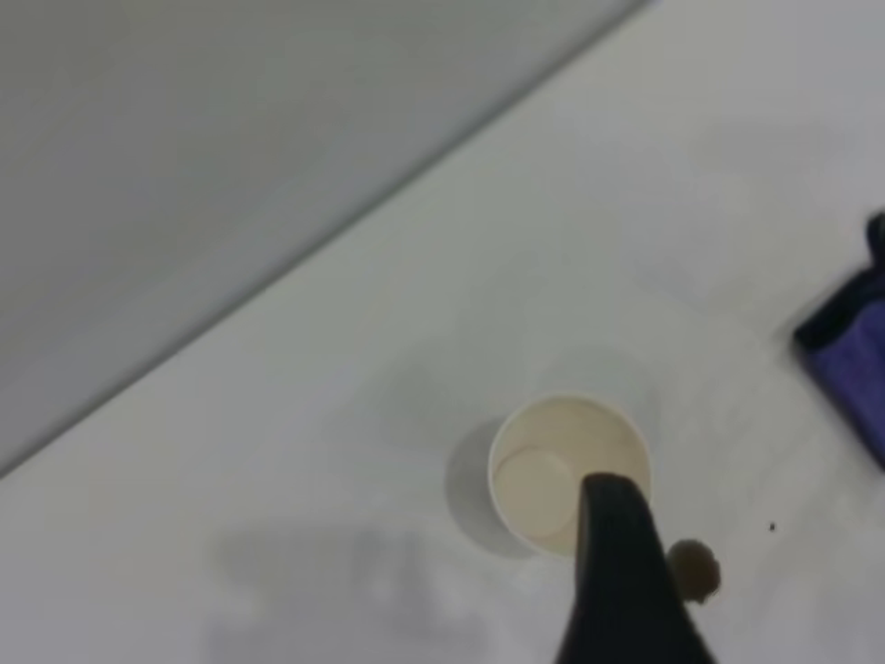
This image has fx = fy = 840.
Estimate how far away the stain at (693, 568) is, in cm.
52.8
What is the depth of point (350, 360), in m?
0.59
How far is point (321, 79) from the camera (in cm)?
47.7
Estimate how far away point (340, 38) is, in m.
0.46
